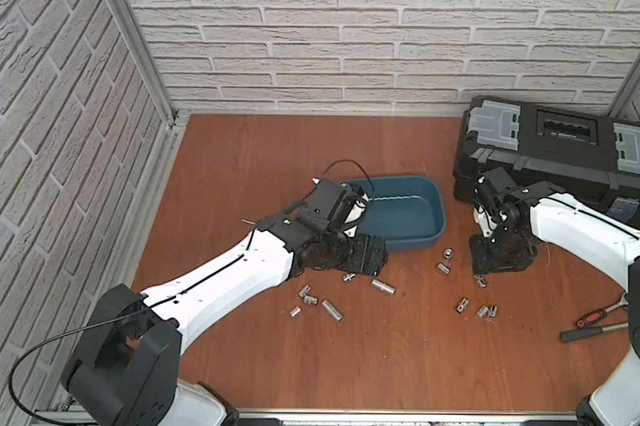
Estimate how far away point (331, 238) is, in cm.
71.3
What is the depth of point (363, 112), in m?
1.263
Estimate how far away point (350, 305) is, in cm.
90.9
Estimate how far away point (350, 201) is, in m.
0.690
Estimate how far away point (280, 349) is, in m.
0.856
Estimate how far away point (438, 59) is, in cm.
114.1
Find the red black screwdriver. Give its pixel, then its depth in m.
(590, 325), 0.876 m
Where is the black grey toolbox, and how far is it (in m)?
(605, 159), 0.912 m
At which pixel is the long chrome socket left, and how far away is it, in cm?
(329, 307), 89.7 cm
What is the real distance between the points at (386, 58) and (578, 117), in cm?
45.7
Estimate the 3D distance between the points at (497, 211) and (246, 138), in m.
0.688
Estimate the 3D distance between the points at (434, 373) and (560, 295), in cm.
30.1
